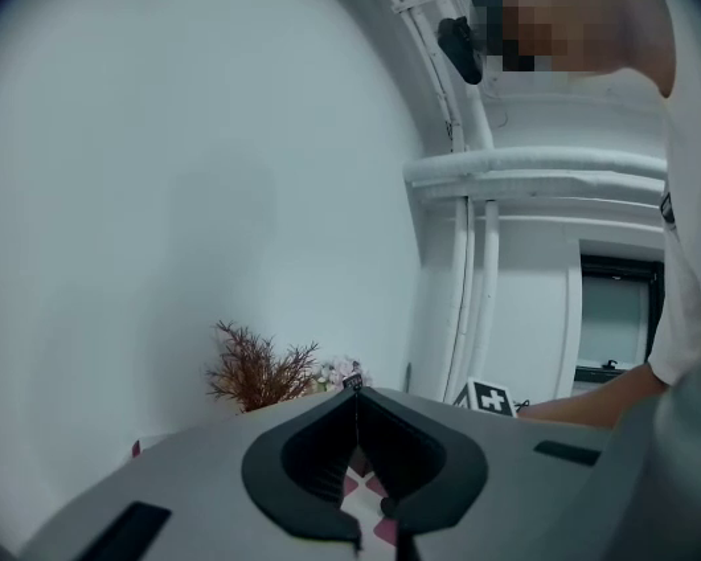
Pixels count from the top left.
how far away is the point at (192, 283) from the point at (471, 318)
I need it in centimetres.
129.4 cm
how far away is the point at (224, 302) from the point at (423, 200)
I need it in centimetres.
139.6 cm
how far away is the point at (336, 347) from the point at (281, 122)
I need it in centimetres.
76.8 cm
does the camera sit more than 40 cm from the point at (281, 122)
Yep
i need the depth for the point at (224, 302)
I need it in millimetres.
409 mm
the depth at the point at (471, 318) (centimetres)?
107.3 cm
